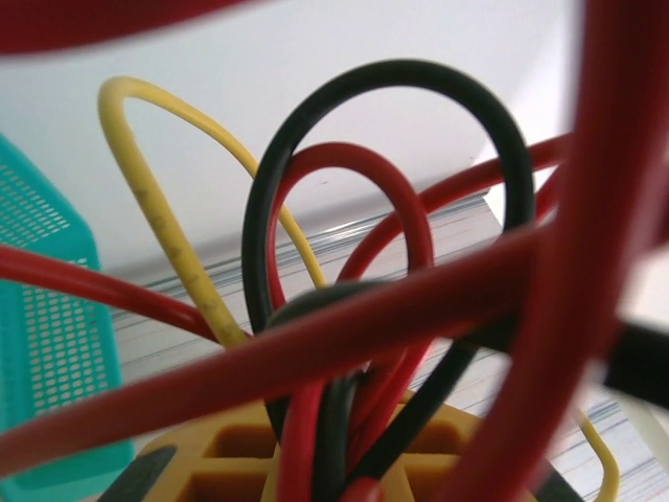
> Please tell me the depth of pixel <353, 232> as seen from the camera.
About 93.7 cm.
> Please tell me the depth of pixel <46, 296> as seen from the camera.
About 54.4 cm.
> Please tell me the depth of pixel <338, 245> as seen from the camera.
About 94.1 cm.
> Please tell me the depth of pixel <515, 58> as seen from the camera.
About 75.8 cm.
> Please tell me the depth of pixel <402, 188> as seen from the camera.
About 7.6 cm.
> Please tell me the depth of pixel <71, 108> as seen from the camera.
About 52.9 cm.
